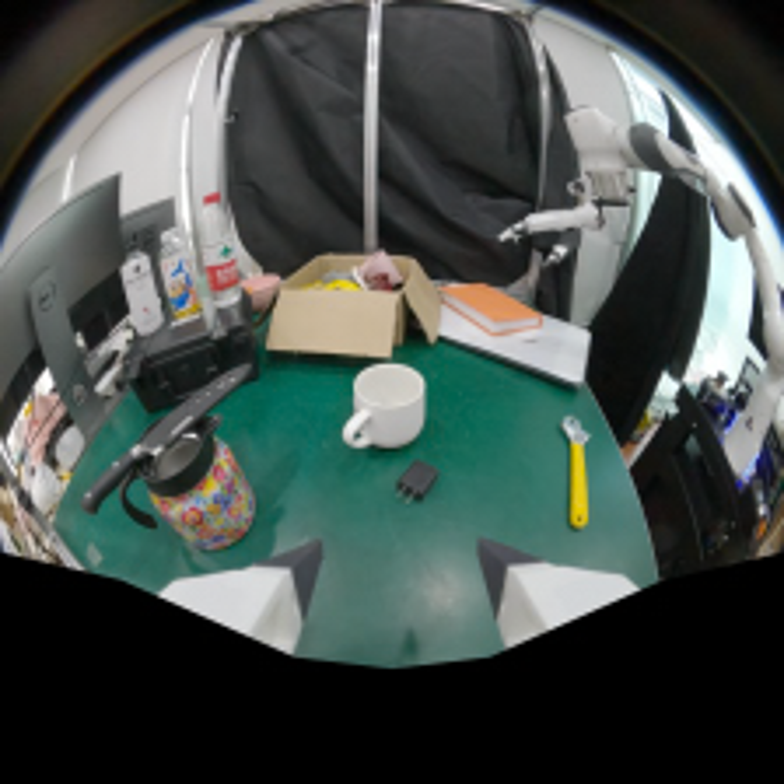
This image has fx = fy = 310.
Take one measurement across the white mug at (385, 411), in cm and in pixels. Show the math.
Physical span ≈ 10.9 cm
Opposite edges: (385, 365), (385, 446)
Span in the image = 446 - 365 = 81 px
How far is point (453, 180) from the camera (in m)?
0.714
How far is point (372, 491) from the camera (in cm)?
35.6
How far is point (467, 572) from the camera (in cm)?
27.4
